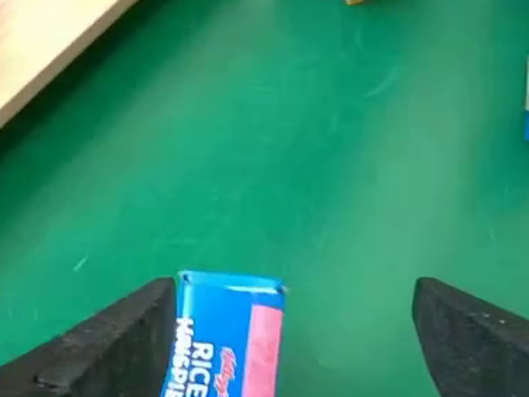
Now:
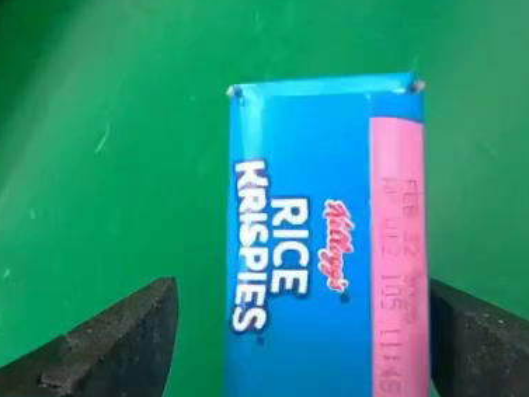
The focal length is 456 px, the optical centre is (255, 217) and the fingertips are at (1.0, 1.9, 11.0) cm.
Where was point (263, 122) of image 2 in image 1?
[195, 297]
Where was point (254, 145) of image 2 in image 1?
[189, 309]
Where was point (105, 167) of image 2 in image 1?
[78, 282]
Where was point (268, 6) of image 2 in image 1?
[222, 186]
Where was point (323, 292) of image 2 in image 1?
out of view
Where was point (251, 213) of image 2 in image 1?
[181, 349]
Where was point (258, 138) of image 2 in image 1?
[192, 305]
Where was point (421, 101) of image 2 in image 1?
[283, 298]
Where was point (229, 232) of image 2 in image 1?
[167, 358]
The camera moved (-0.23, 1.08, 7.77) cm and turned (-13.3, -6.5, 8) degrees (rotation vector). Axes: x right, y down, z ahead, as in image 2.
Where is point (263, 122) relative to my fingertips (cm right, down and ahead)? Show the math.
Same point in image 1: (195, 297)
Lens distortion: small
Corrected for the turn = (195, 297) rotated by (13.3, 6.5, -8) degrees = (252, 194)
Disparity in y = 194 - 122 = 72 px
Pixels from centre = 194 - 217 = -23 px
Depth = (focal length * move down - pixels from centre * move ahead) / disparity = (456 * 1.08 - (-23) * 7.77) / 72 = (492.48 - (-178.71)) / 72 = 671.19 / 72 = 9.3 cm
Right of the camera = (x - centre x) * depth / focal length = (263 - 255) * 9.3 / 456 = 0.2 cm
Down from the camera = (y - centre y) * depth / focal length = (122 - 217) * 9.3 / 456 = -1.9 cm
Offset = (right, down, depth) - fingertips = (0.2, -1.9, 9.3) - (1.0, 1.9, 11.0) = (-0.8, -3.8, -1.7) cm
Would the fingertips close on that exact spot? no
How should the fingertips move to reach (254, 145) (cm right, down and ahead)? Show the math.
Same point in image 1: (189, 309)
Lens distortion: small
Corrected for the turn = (189, 309) rotated by (13.3, 6.5, -8) degrees = (248, 206)
Disparity in y = 206 - 145 = 61 px
Pixels from centre = 206 - 217 = -11 px
Depth = (focal length * move down - pixels from centre * move ahead) / disparity = (456 * 1.08 - (-11) * 7.77) / 61 = (492.48 - (-85.47)) / 61 = 577.95 / 61 = 9.5 cm
Right of the camera = (x - centre x) * depth / focal length = (254 - 255) * 9.5 / 456 = 0.0 cm
Down from the camera = (y - centre y) * depth / focal length = (145 - 217) * 9.5 / 456 = -1.5 cm
Offset = (right, down, depth) - fingertips = (0.0, -1.5, 9.5) - (1.0, 1.9, 11.0) = (-1.0, -3.4, -1.5) cm
Would the fingertips close on that exact spot? no
